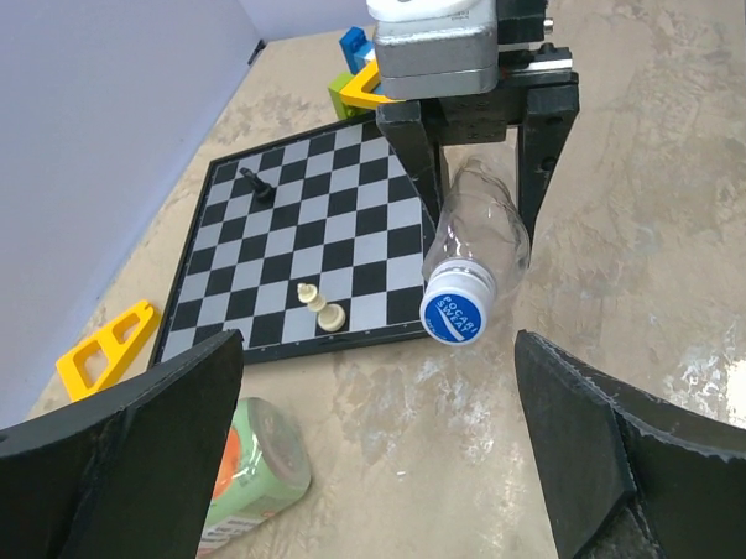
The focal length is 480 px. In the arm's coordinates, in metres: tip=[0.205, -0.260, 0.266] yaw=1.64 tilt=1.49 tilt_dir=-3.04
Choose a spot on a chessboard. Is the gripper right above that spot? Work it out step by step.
Chessboard: at (344, 228)
Spot straight below the gripper: (517, 500)
Gap right in the image ~ -0.137 m
Gap up in the image ~ 0.265 m
Image right, in the arm's axes = (cos(yaw), sin(yaw)) = (cos(1.64), sin(1.64)) = (-0.069, 0.998)
Image up, in the arm's axes = (-sin(yaw), cos(yaw)) = (-0.998, -0.069)
Move = gap right * image right + gap up * image up = -0.137 * (-0.069, 0.998) + 0.265 * (-0.998, -0.069) = (-0.255, -0.155) m
Target = tip + move = (0.205, -0.260) + (-0.255, -0.155) = (-0.050, -0.415) m
Length of the move = sqrt((-0.255)**2 + (-0.155)**2) = 0.298 m
Lined up (within 0.02 m)? 0.298 >= 0.02, so no
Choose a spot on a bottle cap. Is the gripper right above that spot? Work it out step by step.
Bottle cap: at (460, 293)
Spot straight below the gripper: (517, 500)
Gap right in the image ~ 0.018 m, after correcting for the viewing angle (in raw pixels, the point is left of the landing spot)
Gap up in the image ~ 0.041 m
Image right, in the arm's axes = (cos(yaw), sin(yaw)) = (cos(1.64), sin(1.64)) = (-0.069, 0.998)
Image up, in the arm's axes = (-sin(yaw), cos(yaw)) = (-0.998, -0.069)
Move = gap right * image right + gap up * image up = 0.018 * (-0.069, 0.998) + 0.041 * (-0.998, -0.069) = (-0.042, 0.015) m
Target = tip + move = (0.205, -0.260) + (-0.042, 0.015) = (0.163, -0.245) m
Length of the move = sqrt((-0.042)**2 + 0.015**2) = 0.045 m
Lined up (within 0.02 m)? 0.045 >= 0.02, so no
